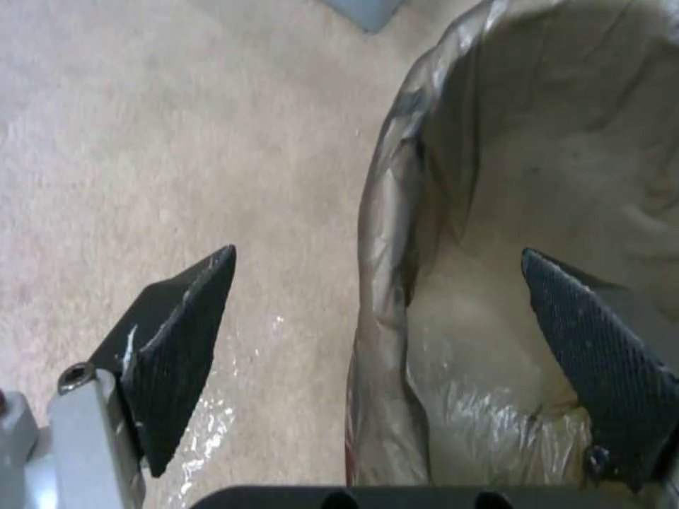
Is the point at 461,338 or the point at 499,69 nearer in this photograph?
the point at 499,69

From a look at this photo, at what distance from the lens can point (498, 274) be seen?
1.014 feet

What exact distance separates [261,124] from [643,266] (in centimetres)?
39.0

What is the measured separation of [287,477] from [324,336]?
0.342ft

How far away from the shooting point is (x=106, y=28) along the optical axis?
18.40 inches

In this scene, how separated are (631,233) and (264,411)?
0.308 meters

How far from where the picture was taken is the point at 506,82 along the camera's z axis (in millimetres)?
187

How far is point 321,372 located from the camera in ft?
1.136

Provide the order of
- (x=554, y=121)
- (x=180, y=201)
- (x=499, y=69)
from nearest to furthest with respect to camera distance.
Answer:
1. (x=499, y=69)
2. (x=554, y=121)
3. (x=180, y=201)

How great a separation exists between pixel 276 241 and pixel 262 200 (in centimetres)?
4.4

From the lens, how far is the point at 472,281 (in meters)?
0.324

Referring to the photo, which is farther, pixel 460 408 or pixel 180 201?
pixel 180 201

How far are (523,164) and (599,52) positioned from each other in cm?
6.7

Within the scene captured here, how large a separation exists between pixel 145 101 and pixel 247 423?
1.074 ft

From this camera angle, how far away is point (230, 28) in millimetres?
485

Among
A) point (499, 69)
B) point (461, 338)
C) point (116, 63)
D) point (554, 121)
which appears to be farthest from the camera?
point (116, 63)

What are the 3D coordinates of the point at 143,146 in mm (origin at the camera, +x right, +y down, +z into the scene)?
(-235, -101, 413)

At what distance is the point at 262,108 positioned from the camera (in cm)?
44.7

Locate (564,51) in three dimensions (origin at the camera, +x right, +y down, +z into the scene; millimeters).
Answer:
(115, -80, 178)

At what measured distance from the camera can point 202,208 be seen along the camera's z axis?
394mm

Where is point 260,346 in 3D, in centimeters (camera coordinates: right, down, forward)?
(-8.0, 6.6, 34.7)

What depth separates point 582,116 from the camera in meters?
0.206
